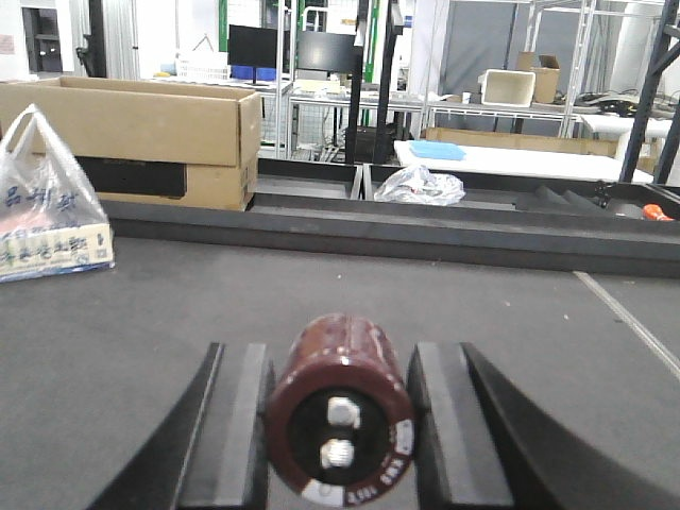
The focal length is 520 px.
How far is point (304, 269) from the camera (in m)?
0.97
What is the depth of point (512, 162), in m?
2.24
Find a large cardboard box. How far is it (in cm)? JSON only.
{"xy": [199, 126], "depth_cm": 100.2}
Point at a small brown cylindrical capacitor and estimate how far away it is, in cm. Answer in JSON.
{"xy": [341, 430], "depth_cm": 10.3}
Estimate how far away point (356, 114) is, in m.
1.92
